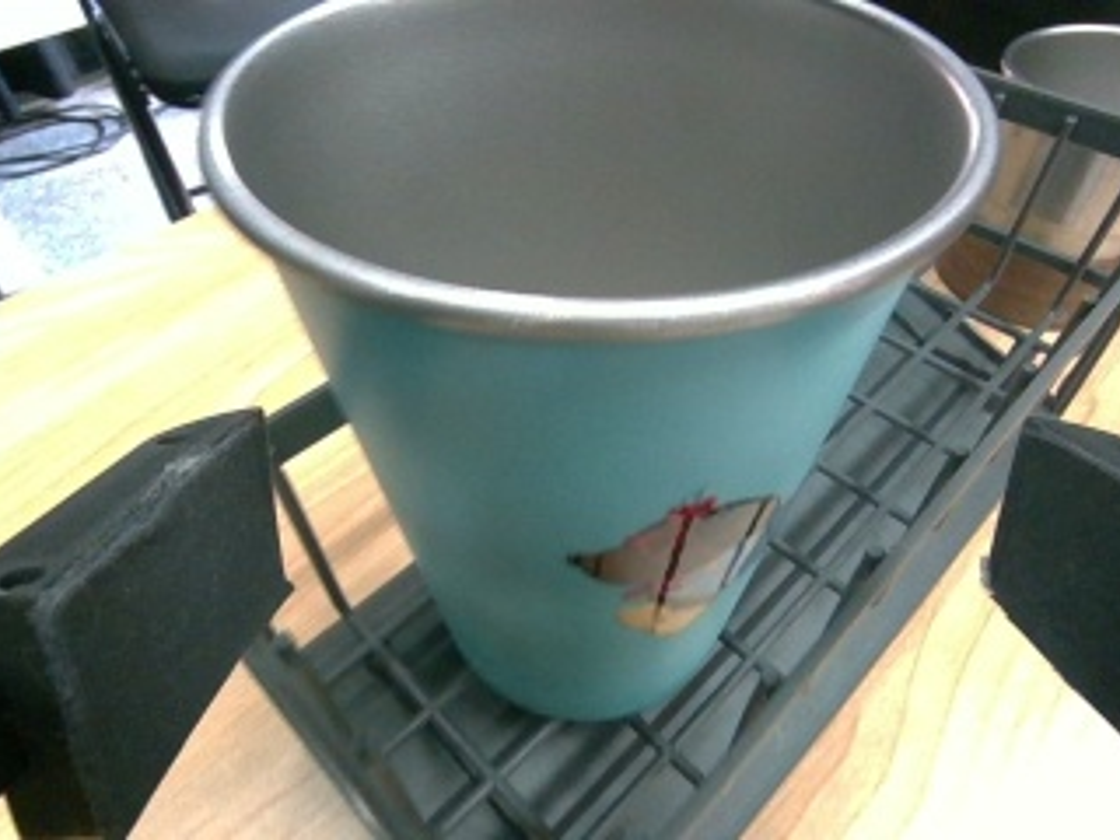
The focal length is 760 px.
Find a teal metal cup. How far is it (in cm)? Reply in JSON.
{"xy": [596, 204], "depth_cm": 13.0}
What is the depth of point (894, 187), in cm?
9.6
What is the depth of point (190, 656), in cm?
7.3
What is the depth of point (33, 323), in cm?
30.6
